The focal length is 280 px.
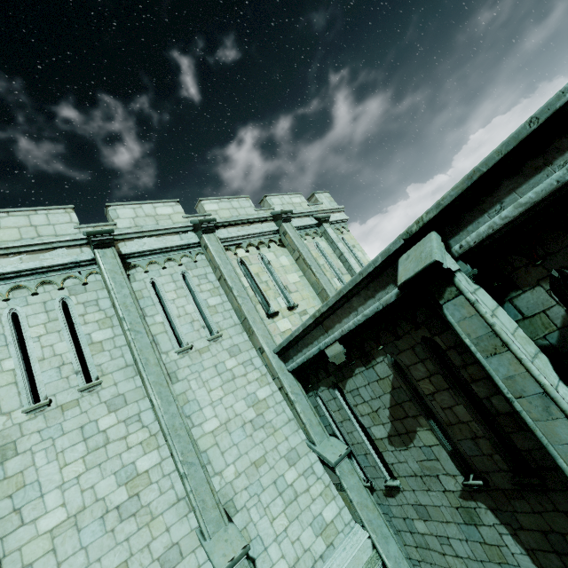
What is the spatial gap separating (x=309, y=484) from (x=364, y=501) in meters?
1.41

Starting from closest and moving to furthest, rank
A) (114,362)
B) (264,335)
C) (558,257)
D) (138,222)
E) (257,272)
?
(558,257) → (114,362) → (264,335) → (138,222) → (257,272)

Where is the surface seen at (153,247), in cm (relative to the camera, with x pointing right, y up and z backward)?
(-417, 117, -905)

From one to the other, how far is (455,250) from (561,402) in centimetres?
227

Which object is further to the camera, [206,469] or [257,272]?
[257,272]

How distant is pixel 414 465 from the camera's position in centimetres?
605

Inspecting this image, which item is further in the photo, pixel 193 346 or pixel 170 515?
pixel 193 346

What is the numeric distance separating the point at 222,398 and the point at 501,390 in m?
6.18

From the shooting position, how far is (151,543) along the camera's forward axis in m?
5.52

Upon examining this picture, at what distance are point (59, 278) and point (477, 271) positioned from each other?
31.0 ft

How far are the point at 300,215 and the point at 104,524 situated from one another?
11895mm

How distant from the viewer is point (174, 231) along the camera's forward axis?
31.8ft

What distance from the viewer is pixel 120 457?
6109 mm

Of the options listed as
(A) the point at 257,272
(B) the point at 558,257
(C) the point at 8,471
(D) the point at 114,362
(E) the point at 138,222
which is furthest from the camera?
(A) the point at 257,272

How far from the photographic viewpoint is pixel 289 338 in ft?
25.5

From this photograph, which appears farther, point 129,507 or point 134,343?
point 134,343

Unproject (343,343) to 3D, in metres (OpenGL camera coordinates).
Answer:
(1.40, -1.40, -6.64)

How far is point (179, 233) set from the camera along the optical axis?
9.84 m

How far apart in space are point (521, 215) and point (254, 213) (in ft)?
32.1

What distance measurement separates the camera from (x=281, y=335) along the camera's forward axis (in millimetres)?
9680

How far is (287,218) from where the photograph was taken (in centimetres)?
1215

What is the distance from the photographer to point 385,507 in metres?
7.01

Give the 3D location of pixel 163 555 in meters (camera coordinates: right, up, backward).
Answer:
(-2.33, -5.24, -5.49)
